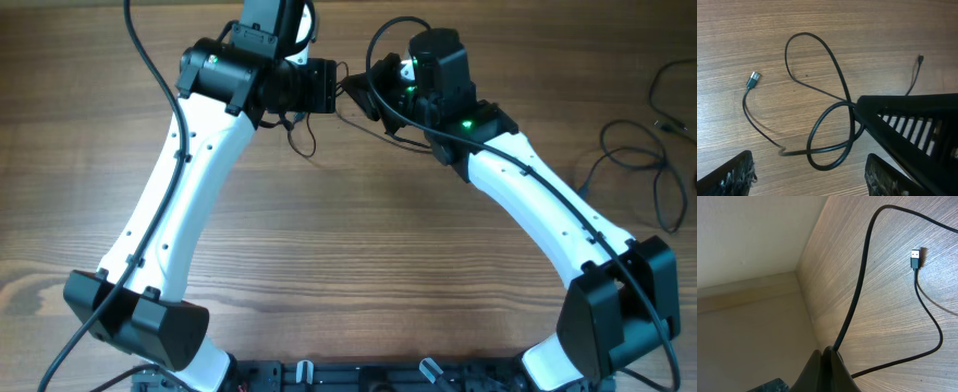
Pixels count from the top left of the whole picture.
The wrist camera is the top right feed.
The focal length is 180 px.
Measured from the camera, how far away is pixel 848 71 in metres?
0.385

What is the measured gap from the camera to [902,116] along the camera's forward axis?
5.11 inches

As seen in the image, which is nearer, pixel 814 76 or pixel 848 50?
pixel 814 76

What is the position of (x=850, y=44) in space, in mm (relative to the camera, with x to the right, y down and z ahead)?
(49, -117, 390)

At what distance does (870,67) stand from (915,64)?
0.119 meters

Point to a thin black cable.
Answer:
(851,126)

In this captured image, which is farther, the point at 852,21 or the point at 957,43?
the point at 957,43

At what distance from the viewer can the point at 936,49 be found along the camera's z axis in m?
0.456

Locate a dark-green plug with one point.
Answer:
(754, 80)

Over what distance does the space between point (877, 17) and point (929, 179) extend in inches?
15.53

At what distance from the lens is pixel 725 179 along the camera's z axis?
0.207 feet

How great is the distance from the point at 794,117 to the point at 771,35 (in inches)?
6.68

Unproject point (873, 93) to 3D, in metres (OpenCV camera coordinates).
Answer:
(0.100, -0.009, 0.399)

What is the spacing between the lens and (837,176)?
361 millimetres

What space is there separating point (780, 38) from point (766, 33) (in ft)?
0.094

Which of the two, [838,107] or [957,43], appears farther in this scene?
[957,43]

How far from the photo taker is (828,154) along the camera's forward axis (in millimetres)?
359

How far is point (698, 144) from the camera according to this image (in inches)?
11.49

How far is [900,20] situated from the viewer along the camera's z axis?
43.1cm
